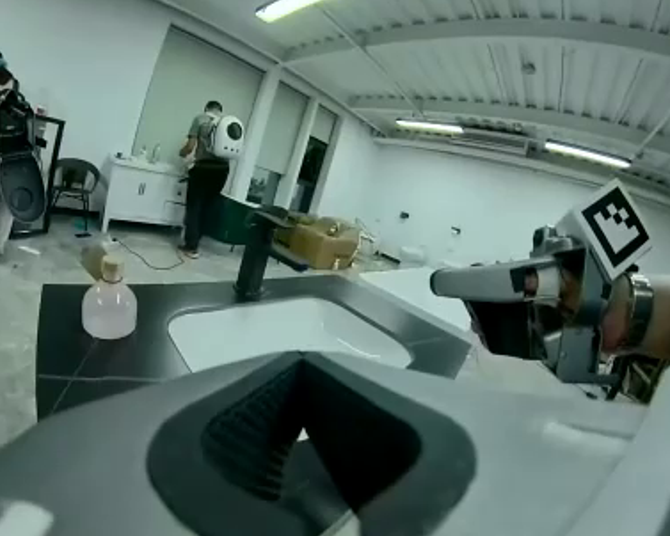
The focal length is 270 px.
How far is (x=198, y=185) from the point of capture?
231.0cm

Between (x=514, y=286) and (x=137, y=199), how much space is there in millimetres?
3069

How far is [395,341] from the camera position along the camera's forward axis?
0.615 meters

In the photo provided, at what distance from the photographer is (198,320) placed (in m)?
0.426

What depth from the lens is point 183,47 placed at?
7.336ft

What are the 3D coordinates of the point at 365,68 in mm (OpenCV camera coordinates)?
(485, -2660, 3007)

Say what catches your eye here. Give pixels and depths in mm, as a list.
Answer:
- bottle (105,299): 275 mm

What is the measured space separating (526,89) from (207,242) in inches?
167.01

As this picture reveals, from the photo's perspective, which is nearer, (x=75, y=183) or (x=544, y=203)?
(x=75, y=183)

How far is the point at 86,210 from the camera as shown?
195.0cm

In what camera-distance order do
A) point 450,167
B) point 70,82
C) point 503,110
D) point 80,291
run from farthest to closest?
point 450,167 → point 503,110 → point 70,82 → point 80,291

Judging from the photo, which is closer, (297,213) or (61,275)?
(61,275)

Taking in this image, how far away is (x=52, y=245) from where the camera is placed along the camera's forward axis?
1.463 metres

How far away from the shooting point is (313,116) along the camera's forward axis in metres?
4.026

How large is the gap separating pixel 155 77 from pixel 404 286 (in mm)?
3456

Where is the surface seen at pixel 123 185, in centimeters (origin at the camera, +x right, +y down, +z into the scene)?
(-210.0, -76.2, 208.8)

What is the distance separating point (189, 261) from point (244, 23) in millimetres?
3010

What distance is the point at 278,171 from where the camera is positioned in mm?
4164
